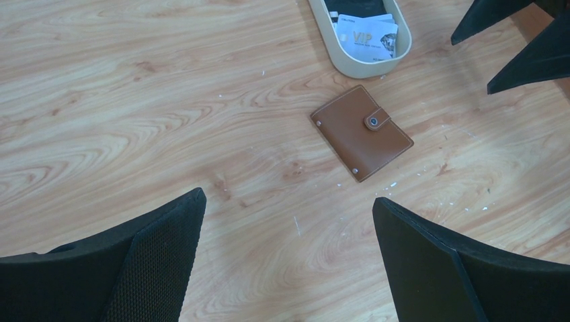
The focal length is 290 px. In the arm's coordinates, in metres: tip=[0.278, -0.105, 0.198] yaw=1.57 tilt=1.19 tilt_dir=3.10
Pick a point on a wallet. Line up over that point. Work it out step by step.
Wallet: at (369, 141)
Spot straight below the gripper: (270, 231)
Offset right in the picture: about 0.113 m
Offset up in the picture: about 0.107 m
Picture right, in the arm's axes = (cos(yaw), sin(yaw)) = (cos(1.57), sin(1.57)) = (0.001, 1.000)
Picture up, in the arm's axes = (-sin(yaw), cos(yaw)) = (-1.000, 0.001)
Move = offset right * picture right + offset up * picture up = 0.113 * (0.001, 1.000) + 0.107 * (-1.000, 0.001) = (-0.107, 0.113) m
New position = tip + move = (0.278, -0.105) + (-0.107, 0.113) = (0.171, 0.008) m
Length of the move = sqrt((-0.107)^2 + 0.113^2) = 0.156 m
Already lined up (within 0.02 m)? 0.156 >= 0.02, so no
